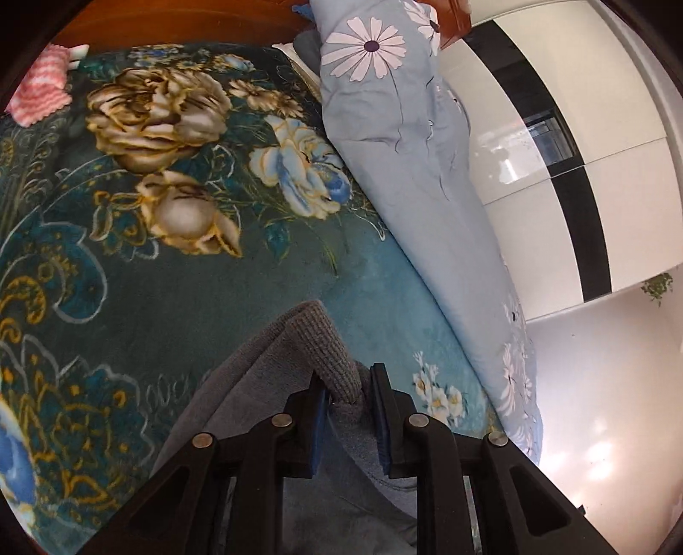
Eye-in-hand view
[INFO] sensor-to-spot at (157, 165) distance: 19.2 centimetres
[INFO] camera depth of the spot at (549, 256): 143.1 centimetres
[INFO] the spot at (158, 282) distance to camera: 18.2 centimetres
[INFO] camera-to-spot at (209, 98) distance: 24.7 centimetres
